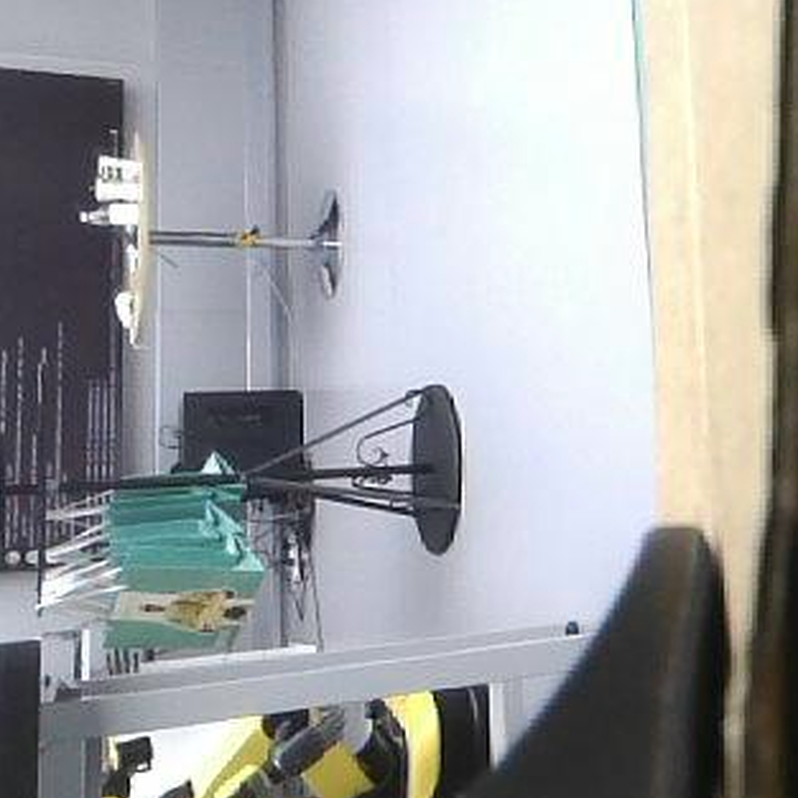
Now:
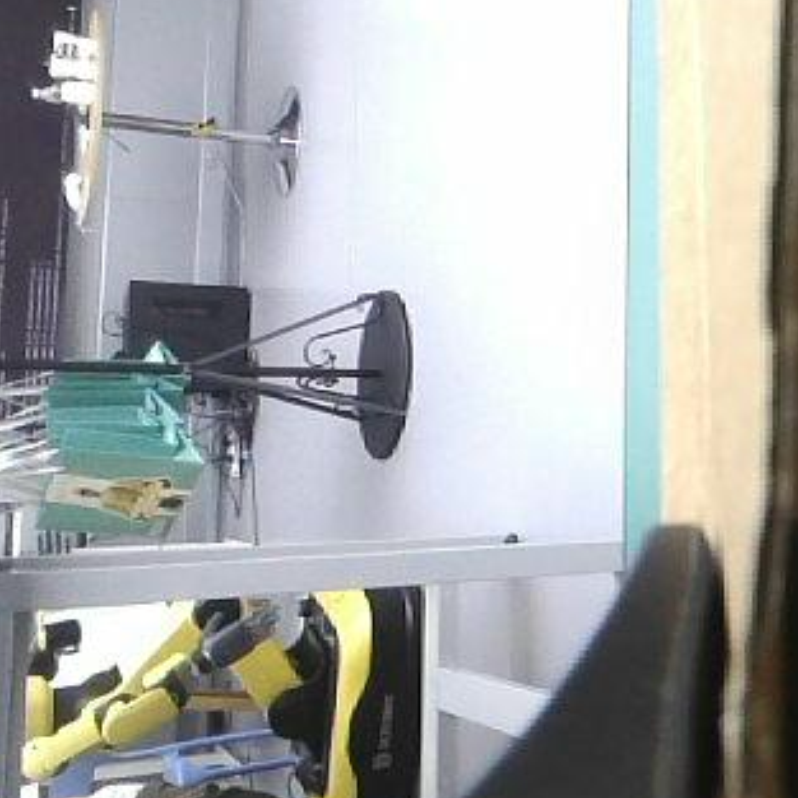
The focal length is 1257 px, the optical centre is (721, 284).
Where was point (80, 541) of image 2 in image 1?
[147, 656]
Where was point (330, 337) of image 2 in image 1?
[381, 435]
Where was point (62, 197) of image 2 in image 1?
[114, 316]
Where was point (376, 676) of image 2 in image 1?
[446, 776]
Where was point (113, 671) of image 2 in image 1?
[186, 787]
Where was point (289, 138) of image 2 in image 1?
[331, 241]
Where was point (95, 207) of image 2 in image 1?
[147, 324]
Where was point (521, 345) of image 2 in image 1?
[568, 430]
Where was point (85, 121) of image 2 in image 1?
[133, 240]
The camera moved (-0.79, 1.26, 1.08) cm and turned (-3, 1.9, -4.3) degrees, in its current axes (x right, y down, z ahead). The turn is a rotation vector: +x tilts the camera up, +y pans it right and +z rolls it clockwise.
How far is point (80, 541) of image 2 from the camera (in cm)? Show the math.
In image 1: (147, 656)
Lens distortion: too large to triangulate
Depth by eye: about 221.8 cm
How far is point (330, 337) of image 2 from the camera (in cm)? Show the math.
In image 1: (381, 435)
Lens distortion: small
With the camera's turn undone = (381, 435) rotated by (3, -1.9, 4.3) degrees = (329, 342)
Disparity in y = 342 - 337 = 5 px, too small to triangulate
Depth by eye: about 325.3 cm
